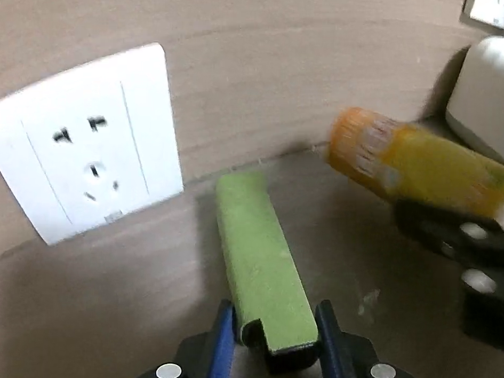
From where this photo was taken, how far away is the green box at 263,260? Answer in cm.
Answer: Its depth is about 12.5cm.
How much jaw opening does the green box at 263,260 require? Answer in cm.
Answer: 2.6cm wide.
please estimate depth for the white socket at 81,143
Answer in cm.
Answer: Approximately 12.2cm.
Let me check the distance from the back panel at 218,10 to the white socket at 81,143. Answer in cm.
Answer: Around 8.3cm.
